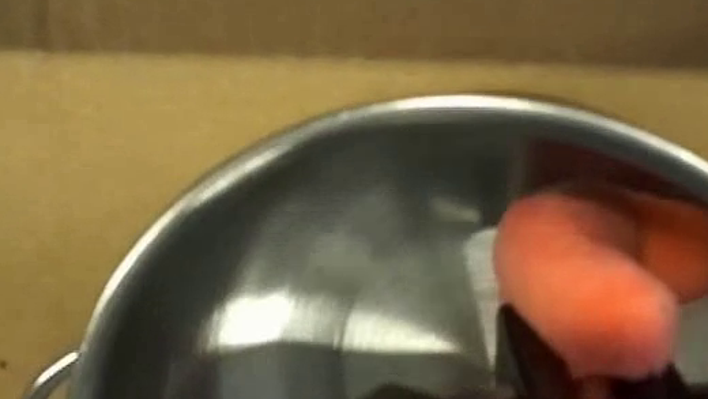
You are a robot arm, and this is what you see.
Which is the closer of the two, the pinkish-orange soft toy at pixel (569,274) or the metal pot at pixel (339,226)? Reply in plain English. The pinkish-orange soft toy is the nearer one.
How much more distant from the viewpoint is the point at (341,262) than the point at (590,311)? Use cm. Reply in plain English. Estimated 3.5 cm.
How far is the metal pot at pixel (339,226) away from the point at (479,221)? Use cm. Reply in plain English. About 2.6 cm.
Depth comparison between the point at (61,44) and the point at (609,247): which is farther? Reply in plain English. The point at (61,44).
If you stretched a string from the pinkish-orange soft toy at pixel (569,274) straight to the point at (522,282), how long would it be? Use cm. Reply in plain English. Approximately 1.0 cm.
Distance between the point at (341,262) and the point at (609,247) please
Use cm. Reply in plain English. 5.0 cm
